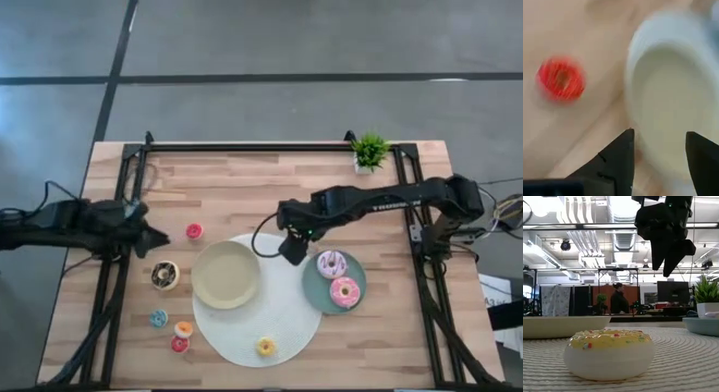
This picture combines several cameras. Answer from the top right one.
I need the width of the red mini donut at (x=561, y=79). About 4.2 cm
So how far away from us is the red mini donut at (x=561, y=79) in this picture? About 19.6 cm
